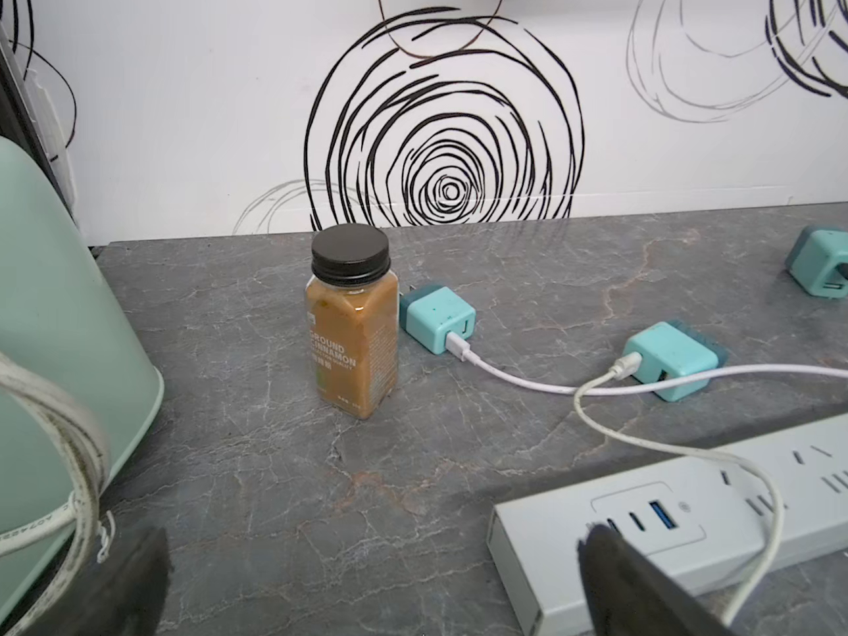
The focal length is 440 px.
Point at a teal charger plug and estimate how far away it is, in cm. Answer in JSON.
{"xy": [437, 313], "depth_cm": 31.9}
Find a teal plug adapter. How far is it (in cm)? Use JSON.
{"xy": [823, 247], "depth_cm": 35.2}
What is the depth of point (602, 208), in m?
0.527
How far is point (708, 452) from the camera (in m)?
0.214
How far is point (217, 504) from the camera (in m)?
0.237
